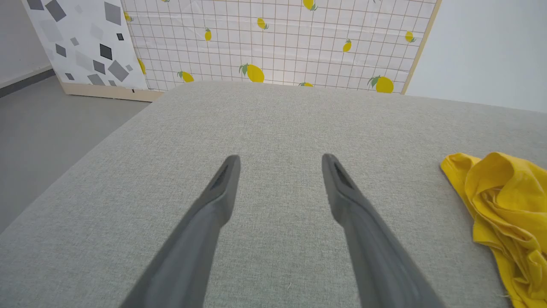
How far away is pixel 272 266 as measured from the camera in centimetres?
17.1

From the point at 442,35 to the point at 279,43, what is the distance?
741 mm

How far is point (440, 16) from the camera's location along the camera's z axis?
0.868 meters

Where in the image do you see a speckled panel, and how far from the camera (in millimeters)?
[81,42], 959 millimeters

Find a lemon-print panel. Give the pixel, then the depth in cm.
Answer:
(277, 38), 85.7 cm

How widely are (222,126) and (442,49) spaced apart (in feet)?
3.777

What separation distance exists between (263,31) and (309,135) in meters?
0.720

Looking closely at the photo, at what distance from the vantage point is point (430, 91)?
1.065m

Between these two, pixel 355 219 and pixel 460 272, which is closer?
pixel 355 219

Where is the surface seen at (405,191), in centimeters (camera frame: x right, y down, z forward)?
(14.2, 4.9, 22.1)

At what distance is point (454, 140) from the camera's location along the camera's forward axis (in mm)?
295

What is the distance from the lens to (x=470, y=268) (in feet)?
0.549

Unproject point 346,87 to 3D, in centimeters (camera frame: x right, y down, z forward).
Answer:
(33.1, -26.8, 93.9)

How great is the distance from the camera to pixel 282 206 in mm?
211

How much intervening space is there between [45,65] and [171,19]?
4.169ft

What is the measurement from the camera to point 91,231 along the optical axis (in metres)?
0.190

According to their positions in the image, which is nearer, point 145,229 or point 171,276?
point 171,276

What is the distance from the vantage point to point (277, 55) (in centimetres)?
89.8

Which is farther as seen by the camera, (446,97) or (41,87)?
(41,87)
